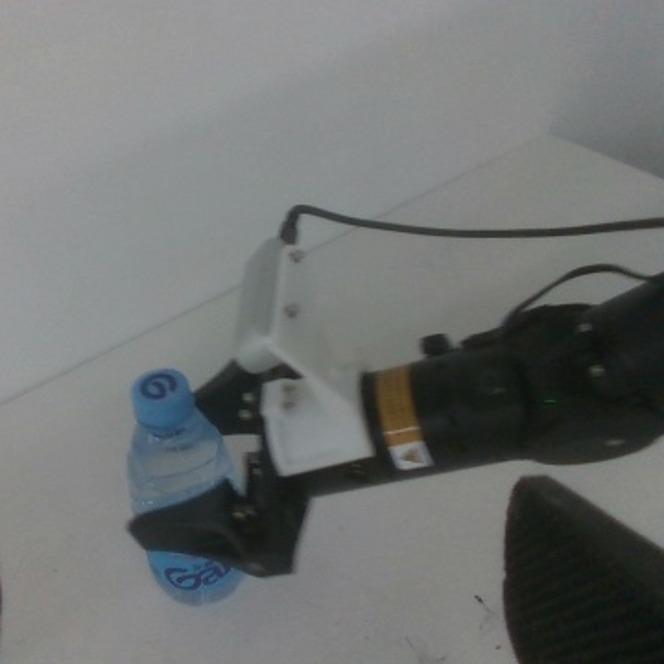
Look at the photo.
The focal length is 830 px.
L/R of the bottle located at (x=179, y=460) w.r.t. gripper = left
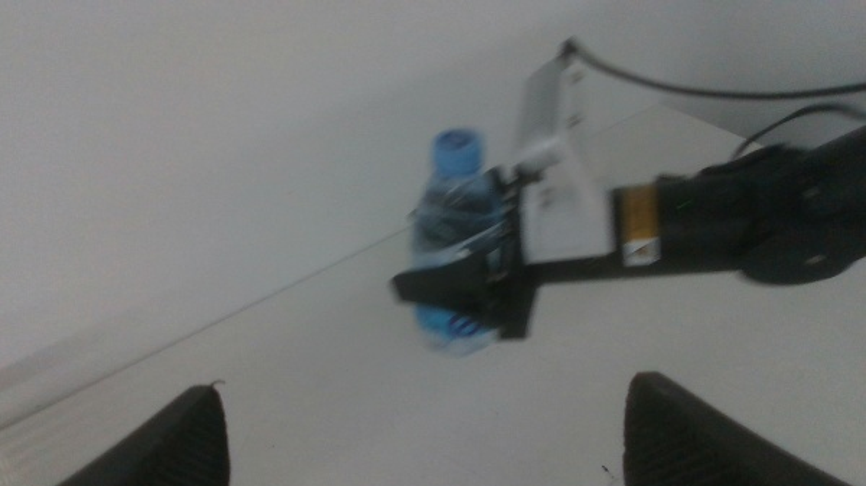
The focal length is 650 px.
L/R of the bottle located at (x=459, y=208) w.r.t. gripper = right
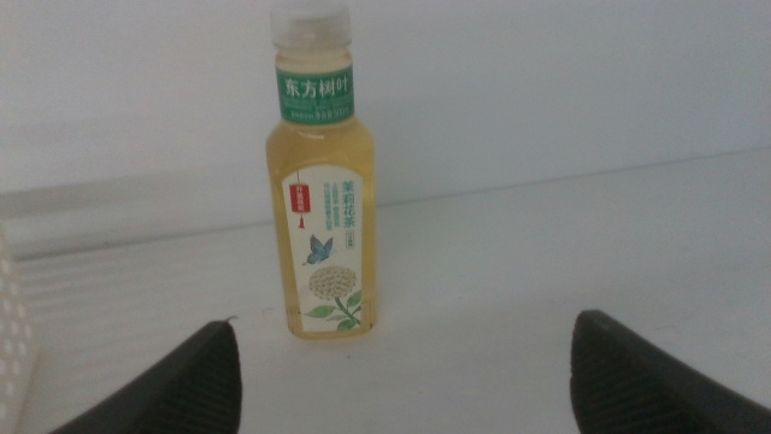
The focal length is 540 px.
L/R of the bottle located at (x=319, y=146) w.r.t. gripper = left
